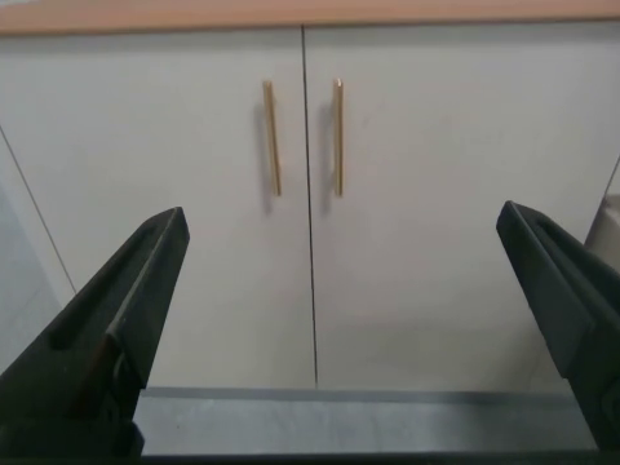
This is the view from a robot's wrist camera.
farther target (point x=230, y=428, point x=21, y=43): Point x=230, y=428
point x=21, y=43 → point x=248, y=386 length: 66.2 cm
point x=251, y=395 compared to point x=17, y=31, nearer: Point x=17, y=31
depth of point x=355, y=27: 46.1 cm
